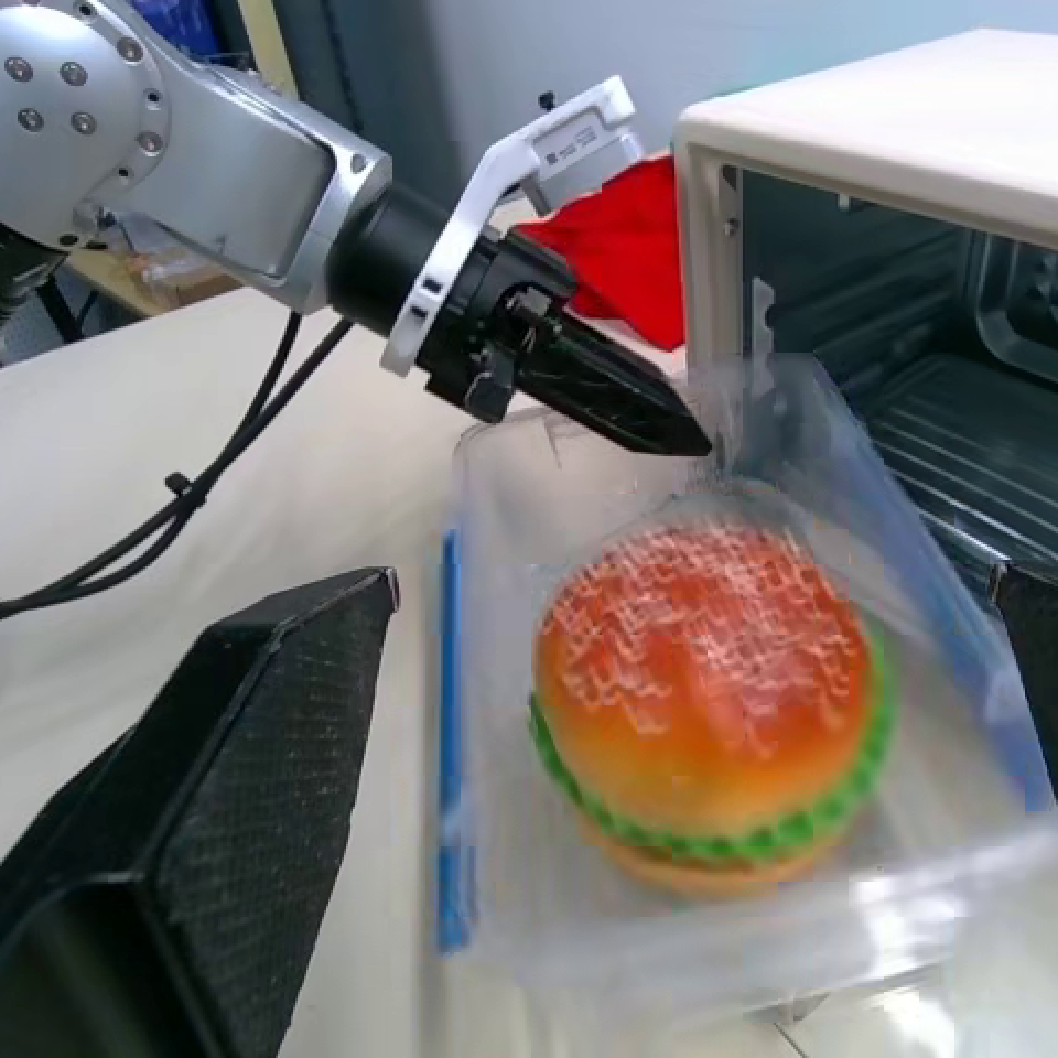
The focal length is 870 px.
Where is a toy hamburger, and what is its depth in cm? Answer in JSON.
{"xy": [713, 704], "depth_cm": 20.5}
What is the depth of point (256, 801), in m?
0.067
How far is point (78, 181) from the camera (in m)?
0.234
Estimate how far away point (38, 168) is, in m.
0.228
